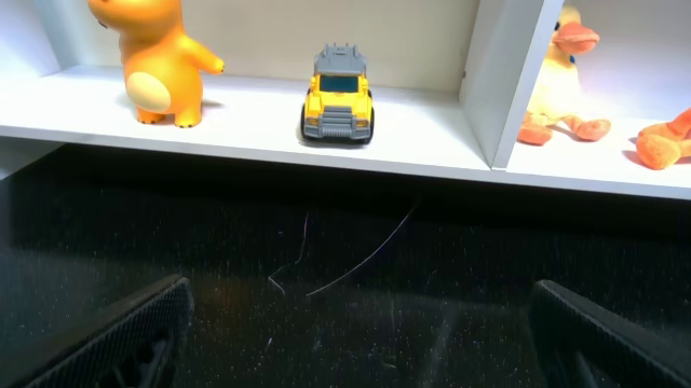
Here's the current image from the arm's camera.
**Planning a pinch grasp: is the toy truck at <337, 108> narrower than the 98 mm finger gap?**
Yes.

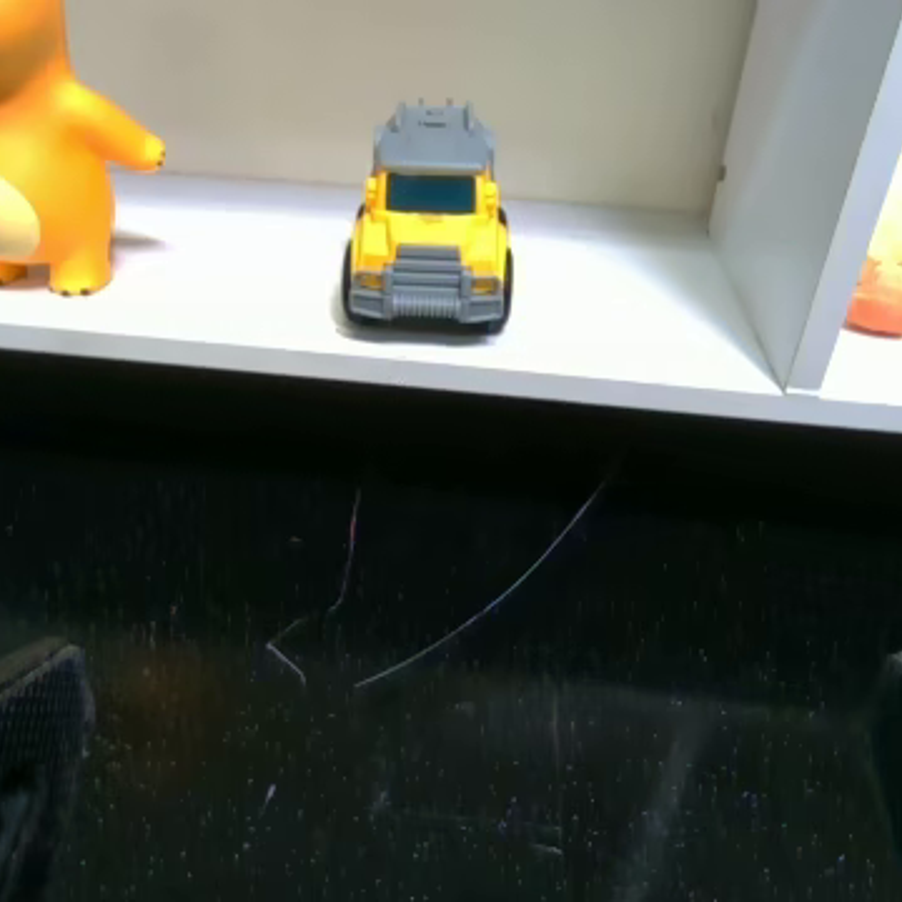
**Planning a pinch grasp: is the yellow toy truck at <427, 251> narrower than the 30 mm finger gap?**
No.

